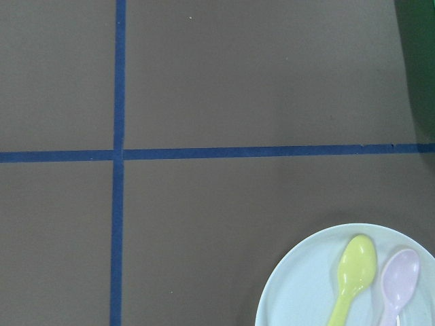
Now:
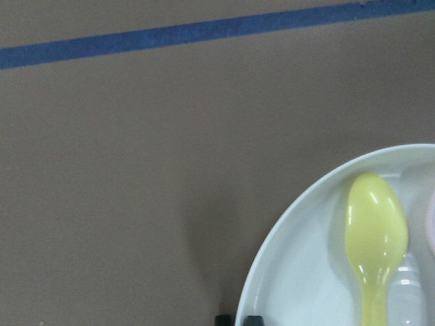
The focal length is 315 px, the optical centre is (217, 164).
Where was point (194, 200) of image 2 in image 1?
[257, 239]
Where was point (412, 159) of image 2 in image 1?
[378, 237]
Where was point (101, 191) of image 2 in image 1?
[209, 227]
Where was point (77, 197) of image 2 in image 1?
[197, 229]
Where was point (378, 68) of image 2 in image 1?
[367, 182]
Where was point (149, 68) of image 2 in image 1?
[243, 166]
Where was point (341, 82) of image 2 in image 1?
[345, 187]
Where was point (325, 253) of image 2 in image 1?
[324, 280]
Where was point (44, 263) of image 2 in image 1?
[175, 260]
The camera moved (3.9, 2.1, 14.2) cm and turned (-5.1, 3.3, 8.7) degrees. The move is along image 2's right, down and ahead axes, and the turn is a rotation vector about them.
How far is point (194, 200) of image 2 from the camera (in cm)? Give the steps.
Match in image 1: (257, 239)
Lens distortion: small
Corrected for the turn = (257, 239) rotated by (5.1, -3.3, -8.7) degrees = (247, 204)
Shift in x = 247 - 194 = 53 px
Pixels from centre = 247 - 217 = 30 px
Depth = (focal length · move right - pixels from centre · move ahead) / shift = (315 · 3.9 - 30 · 14.2) / 53 = (1228.5 - 426) / 53 = 802.5 / 53 = 15.1 cm
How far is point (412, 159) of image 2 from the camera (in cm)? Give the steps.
Match in image 1: (378, 237)
Lens distortion: small
Corrected for the turn = (378, 237) rotated by (5.1, -3.3, -8.7) degrees = (361, 184)
Shift in x = 361 - 412 = -51 px
Pixels from centre = 361 - 217 = 144 px
Depth = (focal length · move right - pixels from centre · move ahead) / shift = (315 · 3.9 - 144 · 14.2) / (-51) = (1228.5 - 2044.8) / (-51) = -816.3 / (-51) = 16.0 cm
